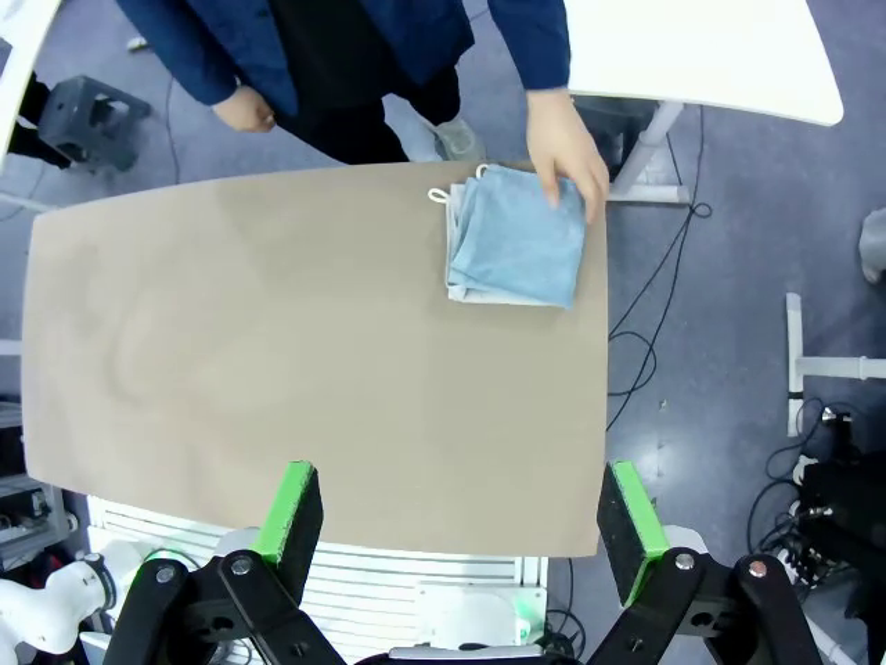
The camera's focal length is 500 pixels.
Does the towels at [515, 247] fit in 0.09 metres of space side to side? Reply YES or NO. NO
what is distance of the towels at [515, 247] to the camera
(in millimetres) About 699 millimetres from the camera.
